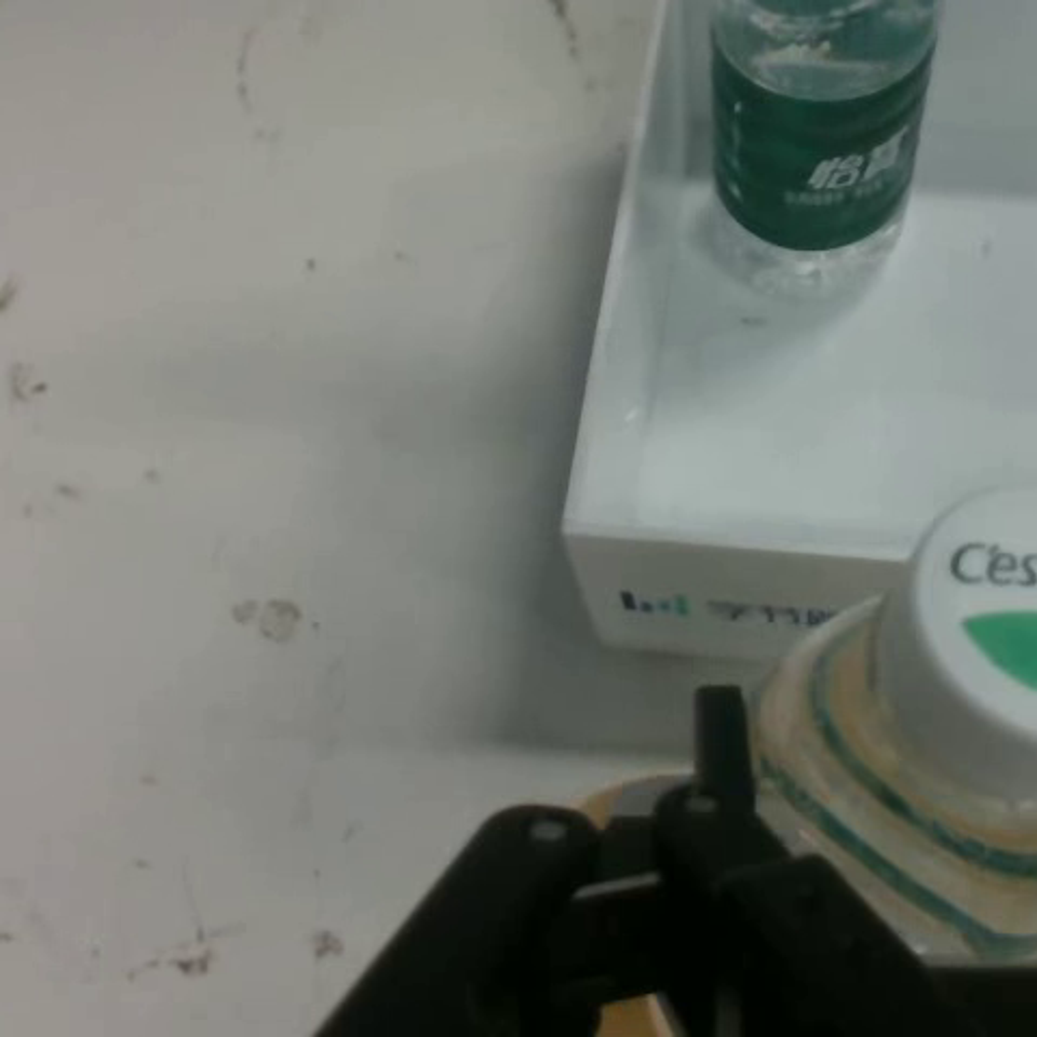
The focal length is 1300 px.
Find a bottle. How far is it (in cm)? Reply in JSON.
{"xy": [817, 81], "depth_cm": 32.1}
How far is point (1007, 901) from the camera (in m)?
0.152
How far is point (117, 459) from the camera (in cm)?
40.0
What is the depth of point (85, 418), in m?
0.407
